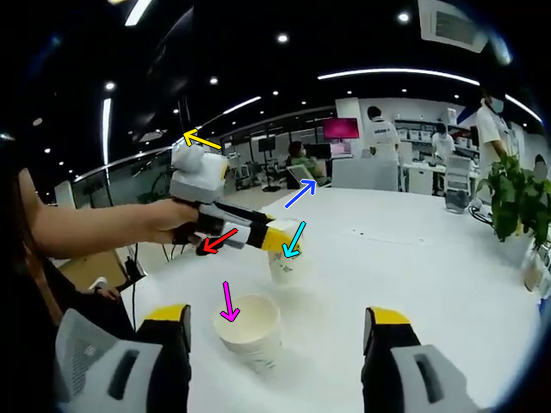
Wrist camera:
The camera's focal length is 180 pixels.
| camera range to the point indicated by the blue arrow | 2.064m |
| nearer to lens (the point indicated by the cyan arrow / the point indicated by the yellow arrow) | the point indicated by the cyan arrow |
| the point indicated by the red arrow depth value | 0.561m |
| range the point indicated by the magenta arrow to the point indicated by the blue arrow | 2.028m |
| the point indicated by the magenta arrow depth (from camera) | 0.183m |
